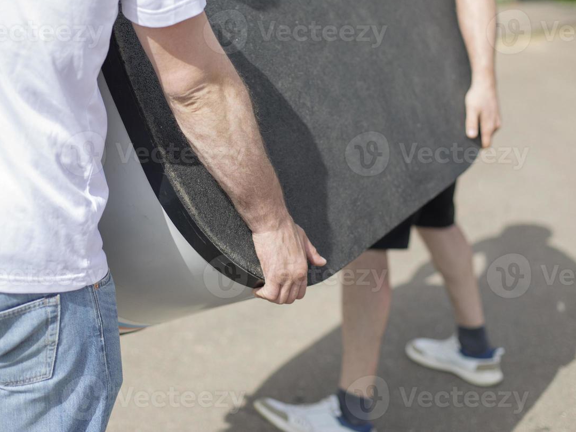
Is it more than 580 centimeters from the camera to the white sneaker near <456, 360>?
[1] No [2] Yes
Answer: 1
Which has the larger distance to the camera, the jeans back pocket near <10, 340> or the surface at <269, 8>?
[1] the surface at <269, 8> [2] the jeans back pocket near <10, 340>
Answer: 1
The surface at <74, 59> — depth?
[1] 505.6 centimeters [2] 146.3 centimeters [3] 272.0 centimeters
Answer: 2
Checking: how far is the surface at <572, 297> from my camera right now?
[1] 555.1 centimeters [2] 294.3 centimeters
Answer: 2
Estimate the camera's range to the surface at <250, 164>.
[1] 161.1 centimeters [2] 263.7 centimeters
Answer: 1
